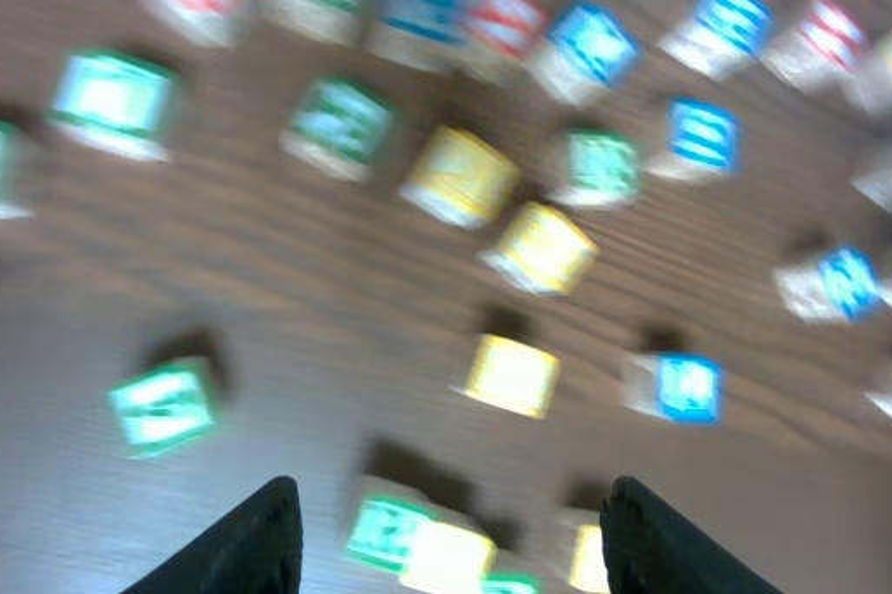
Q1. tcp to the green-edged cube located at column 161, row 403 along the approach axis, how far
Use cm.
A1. 10.7 centimeters.

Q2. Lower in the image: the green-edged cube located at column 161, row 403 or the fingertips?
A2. The fingertips.

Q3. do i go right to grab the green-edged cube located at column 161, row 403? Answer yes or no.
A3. No.

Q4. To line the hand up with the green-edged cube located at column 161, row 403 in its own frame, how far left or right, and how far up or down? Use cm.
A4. 11.0 centimeters to the left, 5.5 centimeters down.

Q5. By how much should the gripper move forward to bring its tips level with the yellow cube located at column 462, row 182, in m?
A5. 0.180 meters.

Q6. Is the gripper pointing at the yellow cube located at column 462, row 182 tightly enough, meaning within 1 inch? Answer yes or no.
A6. Yes.

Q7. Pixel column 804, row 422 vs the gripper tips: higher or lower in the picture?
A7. Higher.

